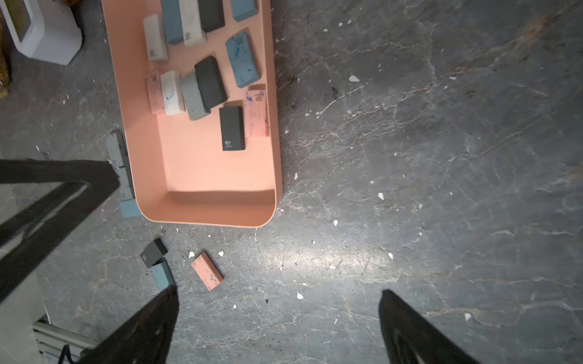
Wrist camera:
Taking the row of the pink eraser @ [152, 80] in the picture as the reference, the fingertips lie below it.
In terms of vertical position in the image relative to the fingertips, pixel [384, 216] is further up.
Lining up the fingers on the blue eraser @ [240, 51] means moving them 4.5 cm left and 10.7 cm up.
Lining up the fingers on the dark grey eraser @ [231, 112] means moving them 5.6 cm left and 5.1 cm up.
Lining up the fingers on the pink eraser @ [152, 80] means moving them 16.3 cm left and 8.1 cm up.
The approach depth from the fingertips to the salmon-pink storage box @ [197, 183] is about 17.7 cm.
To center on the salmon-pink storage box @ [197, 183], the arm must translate left.
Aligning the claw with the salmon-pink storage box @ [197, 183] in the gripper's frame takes 11.3 cm left and 3.4 cm down.
